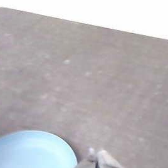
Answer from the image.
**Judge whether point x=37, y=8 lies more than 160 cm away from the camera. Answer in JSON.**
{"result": false}

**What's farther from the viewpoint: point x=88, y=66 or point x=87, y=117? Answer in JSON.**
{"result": "point x=88, y=66"}

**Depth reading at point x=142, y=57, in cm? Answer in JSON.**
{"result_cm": 74.2}

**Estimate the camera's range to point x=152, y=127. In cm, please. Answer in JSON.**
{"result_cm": 55.8}

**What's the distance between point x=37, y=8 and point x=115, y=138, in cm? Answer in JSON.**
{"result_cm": 59.7}

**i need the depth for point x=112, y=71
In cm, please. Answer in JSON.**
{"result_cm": 71.0}

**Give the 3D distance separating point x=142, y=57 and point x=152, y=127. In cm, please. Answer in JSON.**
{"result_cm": 24.1}

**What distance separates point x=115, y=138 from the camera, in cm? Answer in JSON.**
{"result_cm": 54.7}

